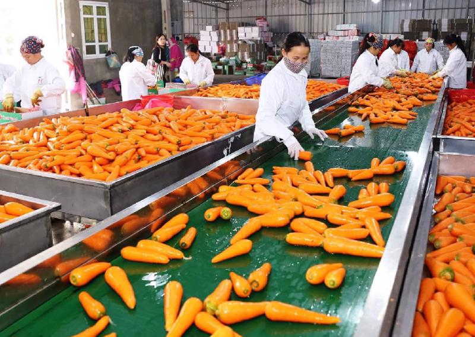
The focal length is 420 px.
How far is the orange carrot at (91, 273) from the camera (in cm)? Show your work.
Endpoints: (72, 285), (107, 262)
True size ~ 15.2 cm
Size in the image = sqrt((107 - 72)**2 + (285 - 262)**2) = 42 px
Depth = focal length * true size / size in the image = 420 * 15.2 / 42 = 152.0 cm
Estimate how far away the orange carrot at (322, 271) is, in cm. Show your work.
Endpoints: (311, 284), (338, 263)
True size ~ 12.0 cm
Size in the image = sqrt((338 - 311)**2 + (284 - 263)**2) = 34 px
Depth = focal length * true size / size in the image = 420 * 12.0 / 34 = 148.2 cm
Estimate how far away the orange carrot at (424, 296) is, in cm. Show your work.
Endpoints: (428, 277), (421, 311)
True size ~ 12.2 cm
Size in the image = sqrt((428 - 421)**2 + (311 - 277)**2) = 35 px
Depth = focal length * true size / size in the image = 420 * 12.2 / 35 = 146.4 cm
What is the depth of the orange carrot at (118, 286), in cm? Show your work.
Endpoints: (105, 271), (135, 306)
True size ~ 16.3 cm
Size in the image = sqrt((135 - 105)**2 + (306 - 271)**2) = 46 px
Depth = focal length * true size / size in the image = 420 * 16.3 / 46 = 148.8 cm
